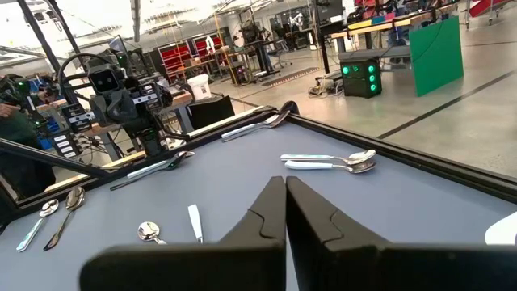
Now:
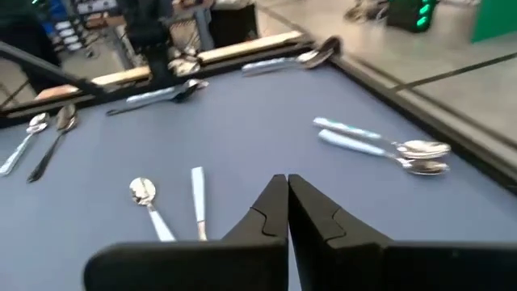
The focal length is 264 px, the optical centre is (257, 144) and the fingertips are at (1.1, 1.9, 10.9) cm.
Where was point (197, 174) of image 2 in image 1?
[193, 209]
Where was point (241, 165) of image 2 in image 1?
[228, 197]
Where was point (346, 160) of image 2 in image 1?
[307, 176]
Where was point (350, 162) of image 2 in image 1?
[310, 177]
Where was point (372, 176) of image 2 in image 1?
[327, 181]
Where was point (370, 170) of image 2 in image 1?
[327, 179]
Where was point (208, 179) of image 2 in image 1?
[203, 212]
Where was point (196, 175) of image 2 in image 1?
[192, 210]
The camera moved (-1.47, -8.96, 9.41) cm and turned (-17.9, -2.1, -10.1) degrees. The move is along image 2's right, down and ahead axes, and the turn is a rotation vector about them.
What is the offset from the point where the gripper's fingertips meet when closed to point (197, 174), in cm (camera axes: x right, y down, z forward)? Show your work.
Match in image 1: (193, 209)
Lens distortion: small
With the camera's turn undone = (193, 209) rotated by (17.9, 2.1, 10.1) degrees = (201, 114)
Parallax in y = 114 - 174 = -60 px
Pixels from centre = 114 - 144 = -30 px
Depth = (focal length * move down - pixels from centre * move ahead) / parallax = (264 * (-8.96) - (-30) * 9.41) / (-60) = (-2365.44 - (-282.3)) / (-60) = -2083.14 / (-60) = 34.7 cm
Right of the camera = (x - centre x) * depth / focal length = (197 - 257) * 34.7 / 264 = -7.9 cm
Down from the camera = (y - centre y) * depth / focal length = (174 - 144) * 34.7 / 264 = 3.9 cm
From the fingertips = (right, down, depth) - fingertips = (-7.9, 3.9, 34.7) - (1.1, 1.9, 10.9) = (-9.0, 2.0, 23.8) cm
Is that point where the fingertips would close? no
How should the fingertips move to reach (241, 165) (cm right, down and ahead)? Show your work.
Match in image 1: (228, 197)
Lens distortion: small
With the camera's turn undone = (228, 197) rotated by (17.9, 2.1, 10.1) degrees = (237, 109)
Parallax in y = 109 - 165 = -56 px
Pixels from centre = 109 - 144 = -35 px
Depth = (focal length * move down - pixels from centre * move ahead) / parallax = (264 * (-8.96) - (-35) * 9.41) / (-56) = (-2365.44 - (-329.35)) / (-56) = -2036.09 / (-56) = 36.4 cm
Right of the camera = (x - centre x) * depth / focal length = (241 - 257) * 36.4 / 264 = -2.2 cm
Down from the camera = (y - centre y) * depth / focal length = (165 - 144) * 36.4 / 264 = 2.9 cm
From the fingertips = (right, down, depth) - fingertips = (-2.2, 2.9, 36.4) - (1.1, 1.9, 10.9) = (-3.3, 1.0, 25.5) cm
Is that point where the fingertips would close? no
